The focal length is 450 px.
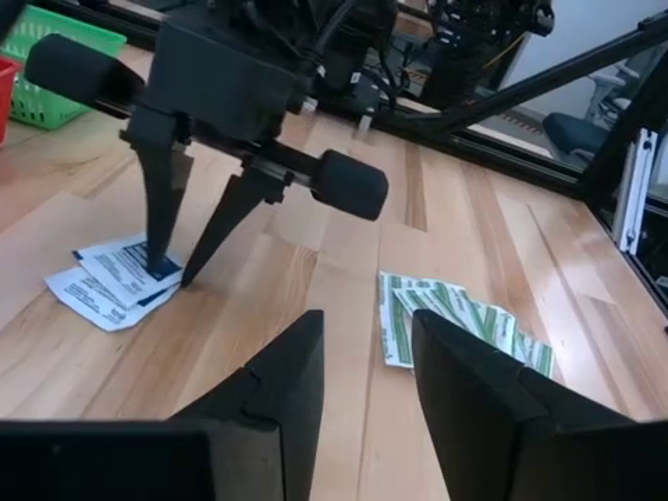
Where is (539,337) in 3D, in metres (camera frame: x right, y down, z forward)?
(0.147, 0.062, 0.321)

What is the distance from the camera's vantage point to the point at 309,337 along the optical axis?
0.289 ft

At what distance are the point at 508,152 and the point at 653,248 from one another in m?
0.227

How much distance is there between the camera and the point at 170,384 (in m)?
0.206

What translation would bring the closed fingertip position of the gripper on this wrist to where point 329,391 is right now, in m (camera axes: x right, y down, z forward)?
(-0.012, 0.052, 0.120)

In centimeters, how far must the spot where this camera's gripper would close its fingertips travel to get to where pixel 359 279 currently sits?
20.5

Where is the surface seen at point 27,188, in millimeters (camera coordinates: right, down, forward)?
(-196, -40, 284)

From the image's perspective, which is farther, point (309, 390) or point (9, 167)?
point (9, 167)

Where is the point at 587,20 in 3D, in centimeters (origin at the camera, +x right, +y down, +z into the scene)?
(167.2, -151.6, 296.7)

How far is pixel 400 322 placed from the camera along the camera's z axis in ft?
0.936

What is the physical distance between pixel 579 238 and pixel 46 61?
49.6cm

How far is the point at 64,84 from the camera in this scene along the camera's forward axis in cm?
22.4

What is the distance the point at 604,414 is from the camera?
0.197ft

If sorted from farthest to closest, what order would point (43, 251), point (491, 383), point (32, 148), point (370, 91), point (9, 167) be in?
point (370, 91) → point (32, 148) → point (9, 167) → point (43, 251) → point (491, 383)

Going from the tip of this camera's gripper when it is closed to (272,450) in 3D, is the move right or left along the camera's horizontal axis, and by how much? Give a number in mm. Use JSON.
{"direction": "left", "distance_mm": 16}

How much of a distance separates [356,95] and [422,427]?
1.441ft

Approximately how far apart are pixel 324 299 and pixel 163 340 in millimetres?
101

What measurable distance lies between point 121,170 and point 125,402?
7.82 inches

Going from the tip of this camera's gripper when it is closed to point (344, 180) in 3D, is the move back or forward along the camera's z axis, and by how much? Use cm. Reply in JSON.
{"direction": "forward", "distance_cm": 12.9}

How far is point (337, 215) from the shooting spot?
0.374 metres

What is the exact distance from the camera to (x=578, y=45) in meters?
3.043

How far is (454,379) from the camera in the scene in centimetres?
8.0

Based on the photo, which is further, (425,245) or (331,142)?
(331,142)

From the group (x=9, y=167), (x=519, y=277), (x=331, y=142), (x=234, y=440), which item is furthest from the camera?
(x=331, y=142)

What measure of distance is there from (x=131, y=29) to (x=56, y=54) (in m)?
0.397

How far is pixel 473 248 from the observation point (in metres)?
0.399

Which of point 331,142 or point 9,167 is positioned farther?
point 331,142
